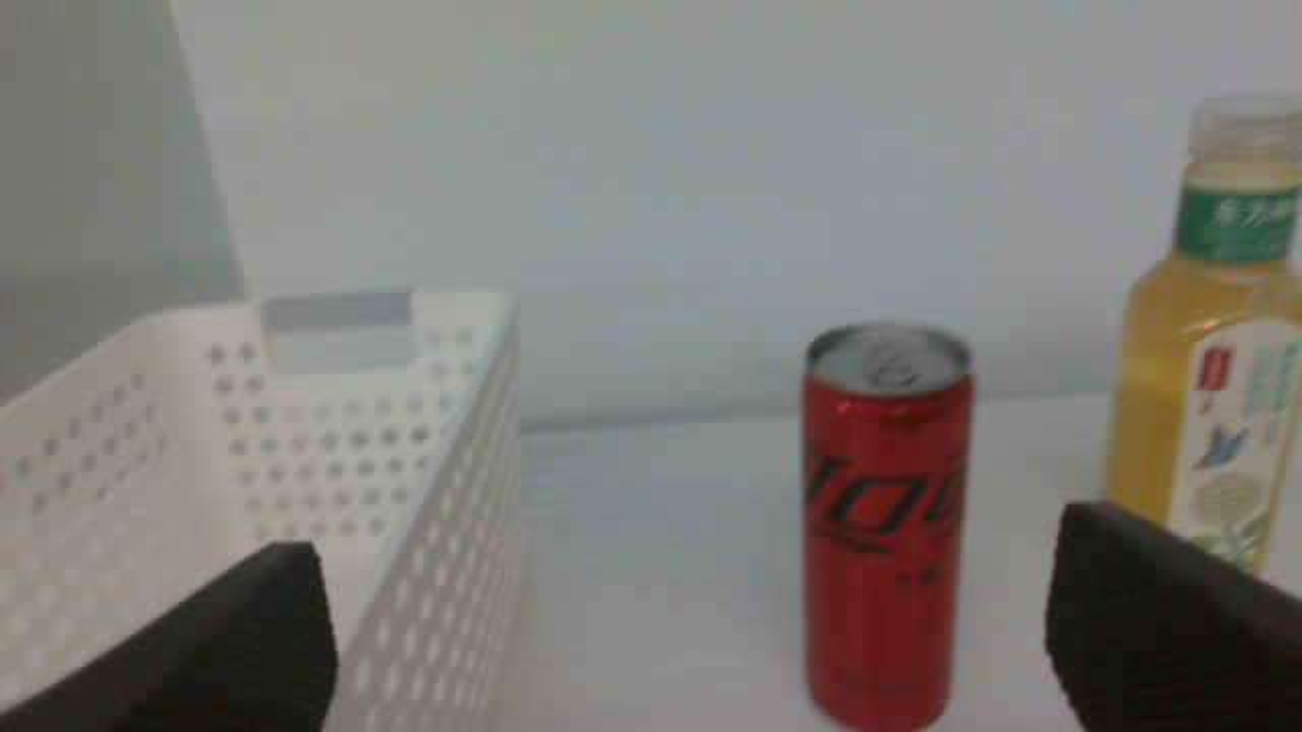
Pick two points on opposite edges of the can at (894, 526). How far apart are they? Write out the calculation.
Physical size: about 5.3 cm
Endpoints: (804, 526), (963, 526)
Apparent size = 963 - 804 = 159 px
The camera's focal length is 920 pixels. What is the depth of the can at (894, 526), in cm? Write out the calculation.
Depth = focal length * physical size / apparent size = 920 * 5.3 / 159 = 30.7 cm
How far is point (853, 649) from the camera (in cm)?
33.0
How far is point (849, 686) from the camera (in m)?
0.339
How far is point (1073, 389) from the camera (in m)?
0.619
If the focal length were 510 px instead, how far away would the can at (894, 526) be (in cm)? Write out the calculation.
Depth = focal length * physical size / apparent size = 510 * 5.3 / 159 = 17.0 cm
